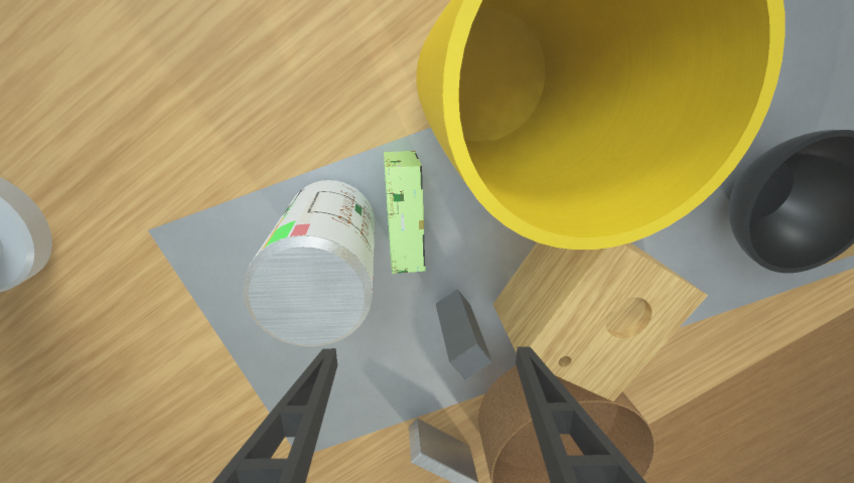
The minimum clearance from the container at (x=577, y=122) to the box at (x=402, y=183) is 0.019 m.
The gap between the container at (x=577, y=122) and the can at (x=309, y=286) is 0.068 m.
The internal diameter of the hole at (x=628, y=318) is 0.034 m.
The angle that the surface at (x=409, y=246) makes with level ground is 0 degrees.
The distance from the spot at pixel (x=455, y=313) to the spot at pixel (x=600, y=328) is 0.108 m.
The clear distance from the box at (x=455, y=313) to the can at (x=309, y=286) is 0.082 m.
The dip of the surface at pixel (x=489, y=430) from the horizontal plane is 88 degrees.
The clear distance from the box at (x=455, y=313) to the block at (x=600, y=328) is 0.020 m.
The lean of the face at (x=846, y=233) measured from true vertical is 10 degrees.
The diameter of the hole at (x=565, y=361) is 0.010 m.
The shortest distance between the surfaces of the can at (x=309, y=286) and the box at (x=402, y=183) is 0.011 m.
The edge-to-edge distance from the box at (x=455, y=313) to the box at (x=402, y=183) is 0.056 m.
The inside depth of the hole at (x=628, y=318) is 0.008 m.
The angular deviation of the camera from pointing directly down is 23 degrees.
